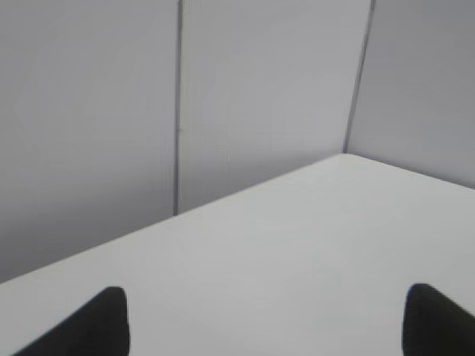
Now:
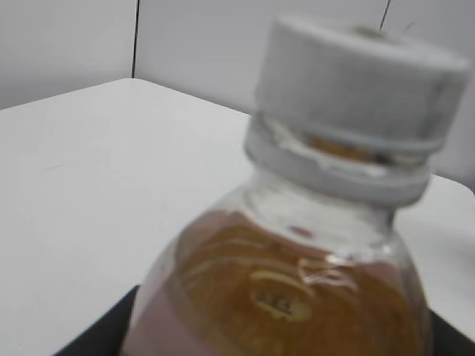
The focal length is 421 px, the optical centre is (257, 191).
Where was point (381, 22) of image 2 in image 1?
out of view
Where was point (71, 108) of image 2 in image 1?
[306, 182]
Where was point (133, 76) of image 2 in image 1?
[345, 151]
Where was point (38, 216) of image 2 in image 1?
[305, 265]
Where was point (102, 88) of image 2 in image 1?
[324, 164]
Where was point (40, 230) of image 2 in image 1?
[310, 276]
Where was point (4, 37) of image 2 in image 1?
[262, 132]
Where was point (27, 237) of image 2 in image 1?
[302, 280]
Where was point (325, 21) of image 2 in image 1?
out of view
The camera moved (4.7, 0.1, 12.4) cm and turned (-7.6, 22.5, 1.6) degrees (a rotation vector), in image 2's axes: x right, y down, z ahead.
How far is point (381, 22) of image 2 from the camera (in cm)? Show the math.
Same point in image 1: out of view, so can't triangulate
Depth: about 57.0 cm
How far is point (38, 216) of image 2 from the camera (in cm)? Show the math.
Same point in image 1: (305, 265)
Lens distortion: small
With the camera's turn undone = (305, 265) rotated by (7.6, -22.5, -1.6) degrees = (138, 210)
Disparity in x = 138 - 38 = 100 px
Pixels from centre = 138 - 257 = -119 px
Depth = (focal length * move right - pixels from centre * move ahead) / disparity = (421 * 4.7 - (-119) * 12.4) / 100 = (1978.7 - (-1475.6)) / 100 = 3454.3 / 100 = 34.5 cm
